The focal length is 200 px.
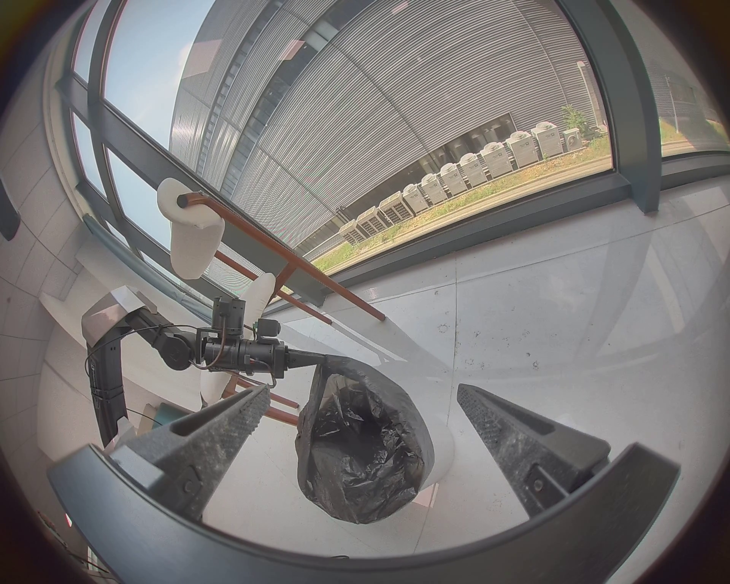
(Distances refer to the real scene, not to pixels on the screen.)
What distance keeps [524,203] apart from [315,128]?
701 millimetres

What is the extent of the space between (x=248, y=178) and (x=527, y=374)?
1150 millimetres

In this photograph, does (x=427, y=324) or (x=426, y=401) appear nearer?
(x=426, y=401)

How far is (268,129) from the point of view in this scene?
0.524 metres

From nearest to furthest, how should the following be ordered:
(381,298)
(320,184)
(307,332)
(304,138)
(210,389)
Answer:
1. (210,389)
2. (304,138)
3. (320,184)
4. (381,298)
5. (307,332)

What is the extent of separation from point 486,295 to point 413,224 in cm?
37.6

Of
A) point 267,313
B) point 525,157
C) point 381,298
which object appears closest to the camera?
point 525,157

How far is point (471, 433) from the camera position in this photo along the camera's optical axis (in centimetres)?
34.1

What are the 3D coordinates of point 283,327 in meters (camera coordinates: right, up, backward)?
(-0.594, -0.252, -1.400)

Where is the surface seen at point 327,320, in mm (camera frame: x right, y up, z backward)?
(-180, -133, -956)

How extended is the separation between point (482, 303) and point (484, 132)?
18.78 inches

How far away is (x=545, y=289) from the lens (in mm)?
381

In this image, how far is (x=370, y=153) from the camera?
0.542 metres

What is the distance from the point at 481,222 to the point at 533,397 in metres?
0.528

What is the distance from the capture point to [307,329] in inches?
44.44

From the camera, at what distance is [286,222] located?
88.0 centimetres

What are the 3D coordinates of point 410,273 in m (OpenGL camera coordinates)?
(0.186, 0.081, -0.772)

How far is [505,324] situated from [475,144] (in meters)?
0.499

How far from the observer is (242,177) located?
0.712 m

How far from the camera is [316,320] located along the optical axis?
109.8cm

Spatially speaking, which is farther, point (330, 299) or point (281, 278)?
point (330, 299)

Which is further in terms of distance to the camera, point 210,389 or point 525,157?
point 525,157

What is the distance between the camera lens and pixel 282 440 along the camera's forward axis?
0.724m
